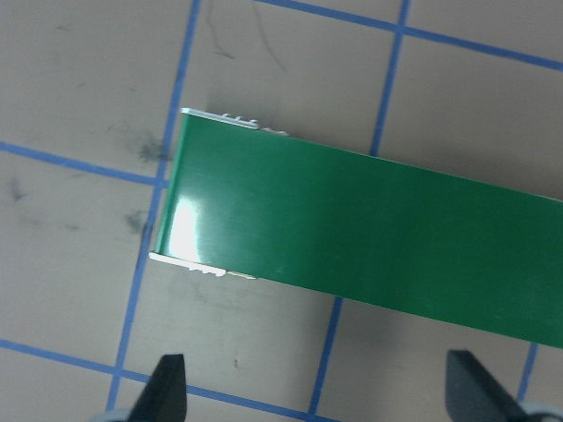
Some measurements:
Prompt: how far is it the point at (263, 371) to the point at (208, 327)
In metres, please. Just the number.
Response: 0.086

Prompt: Depth estimate for the point at (298, 280), please. In metres, please. Just the number.
Response: 0.449

Prompt: Work out how far the point at (402, 47) is from the camera's viewpoint. In metres, please. Just the number.
Response: 0.508

Prompt: The point at (263, 371) or the point at (155, 404): which one is nearer the camera?
Response: point at (155, 404)

Prompt: Roughly how far is the point at (155, 404) from the point at (298, 280) in the actual scene? In metres, please. Just the number.
Response: 0.339

Prompt: Along the viewing direction, how far away is the point at (525, 218)? In metres, please. Just the number.
Response: 0.446

